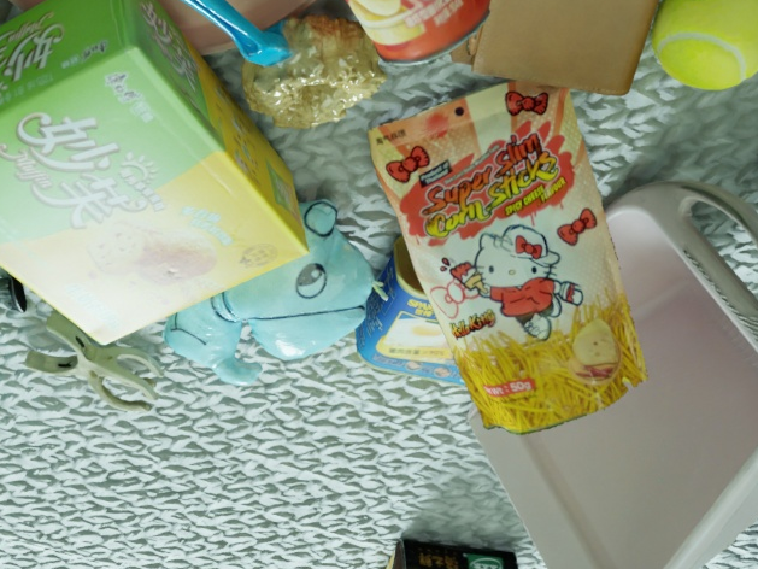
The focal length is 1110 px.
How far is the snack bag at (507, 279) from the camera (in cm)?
68.3
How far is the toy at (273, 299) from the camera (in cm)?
75.4
